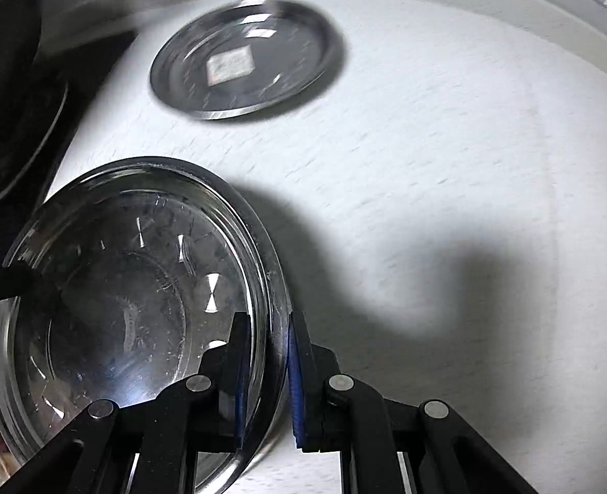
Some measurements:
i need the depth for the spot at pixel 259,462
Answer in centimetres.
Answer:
15.4 centimeters
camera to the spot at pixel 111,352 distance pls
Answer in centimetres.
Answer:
14.6 centimeters
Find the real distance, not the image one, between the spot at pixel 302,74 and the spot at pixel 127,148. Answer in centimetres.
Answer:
15.9 centimeters
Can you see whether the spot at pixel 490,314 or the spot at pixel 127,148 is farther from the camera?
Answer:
the spot at pixel 127,148
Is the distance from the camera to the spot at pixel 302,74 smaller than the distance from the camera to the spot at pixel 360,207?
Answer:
no
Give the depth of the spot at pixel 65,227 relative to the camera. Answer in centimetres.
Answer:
16.5 centimeters
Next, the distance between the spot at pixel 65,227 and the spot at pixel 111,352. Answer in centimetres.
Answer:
9.0 centimeters
